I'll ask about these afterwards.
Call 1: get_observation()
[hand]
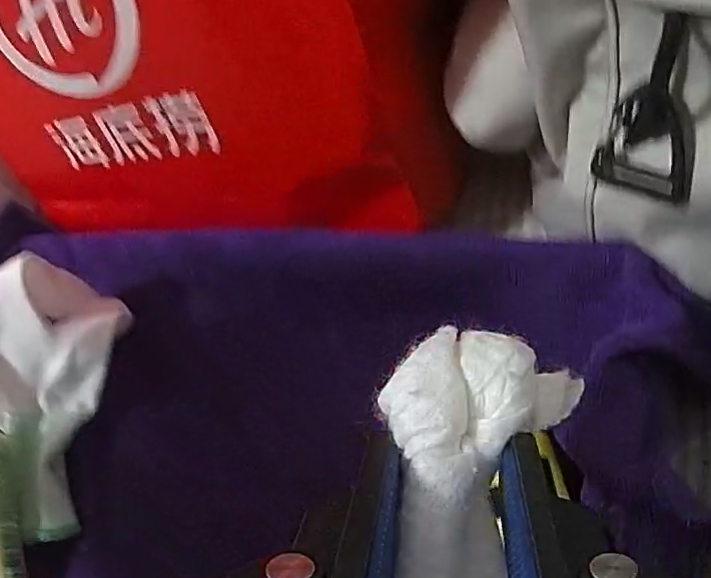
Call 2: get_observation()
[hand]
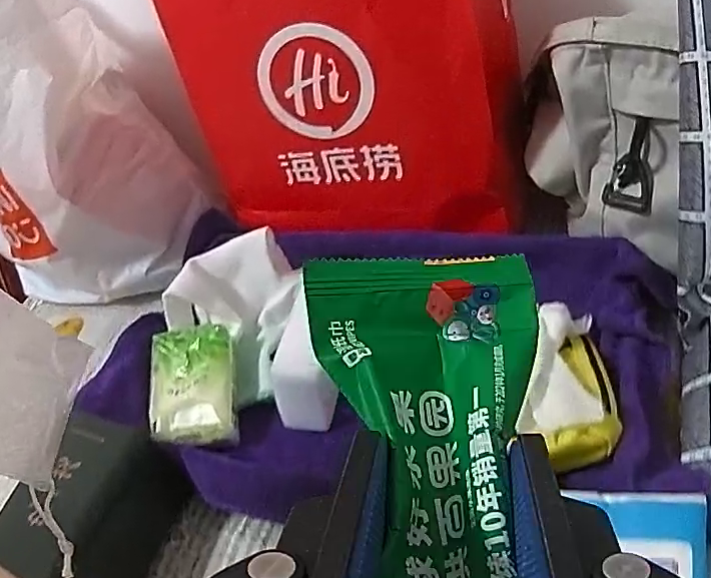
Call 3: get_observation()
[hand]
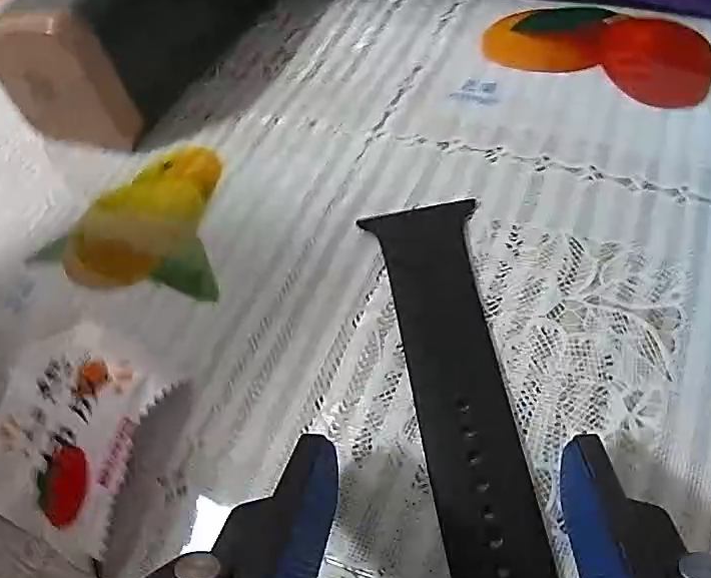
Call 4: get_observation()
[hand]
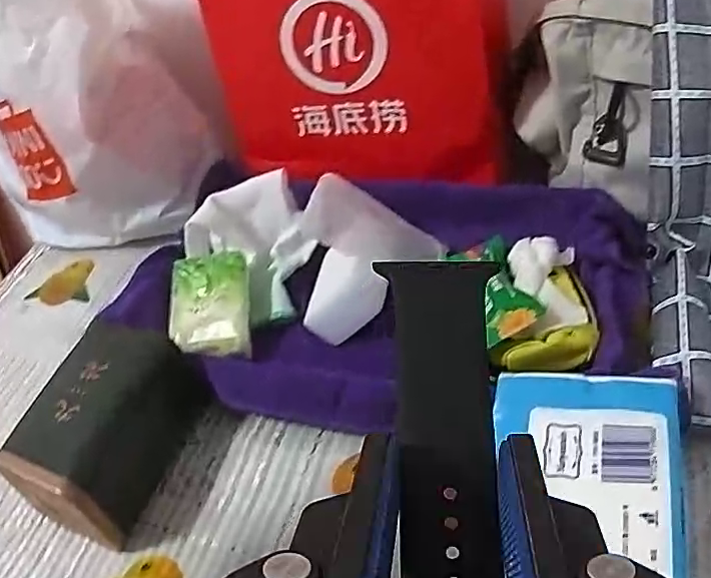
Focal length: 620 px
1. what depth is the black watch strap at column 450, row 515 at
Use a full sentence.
Relative to the camera, the black watch strap at column 450, row 515 sits at a depth of 4.4 inches.
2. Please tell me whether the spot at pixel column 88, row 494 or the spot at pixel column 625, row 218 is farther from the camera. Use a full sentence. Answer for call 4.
Comparing the spot at pixel column 88, row 494 with the spot at pixel column 625, row 218, the object at greater depth is the spot at pixel column 625, row 218.
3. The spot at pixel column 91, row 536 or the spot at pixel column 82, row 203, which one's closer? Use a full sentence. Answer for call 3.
Measured from the camera, the closer of the spot at pixel column 82, row 203 and the spot at pixel column 91, row 536 is the spot at pixel column 91, row 536.
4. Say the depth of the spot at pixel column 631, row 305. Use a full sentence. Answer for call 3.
The spot at pixel column 631, row 305 sits 5.4 inches from the camera.
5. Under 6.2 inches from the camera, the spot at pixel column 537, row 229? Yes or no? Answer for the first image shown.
No.
